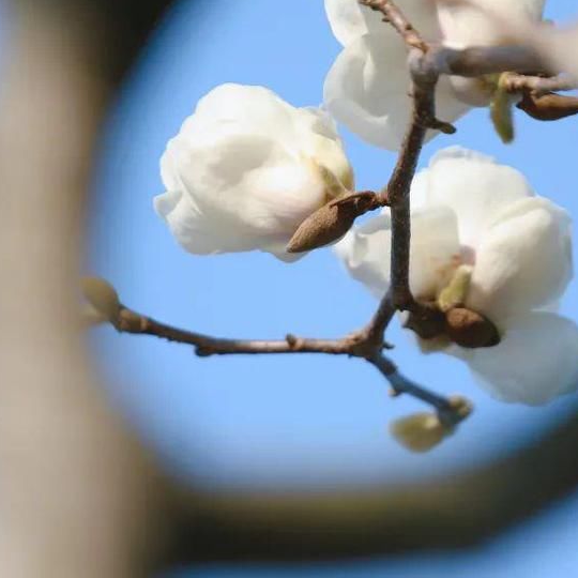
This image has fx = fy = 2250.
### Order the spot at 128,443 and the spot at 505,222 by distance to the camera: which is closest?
the spot at 128,443

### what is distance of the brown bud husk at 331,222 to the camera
59.8 cm

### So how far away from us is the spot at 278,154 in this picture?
62.5 cm

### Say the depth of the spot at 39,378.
33.4 cm

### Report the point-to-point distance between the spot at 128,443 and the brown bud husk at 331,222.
26.1 cm

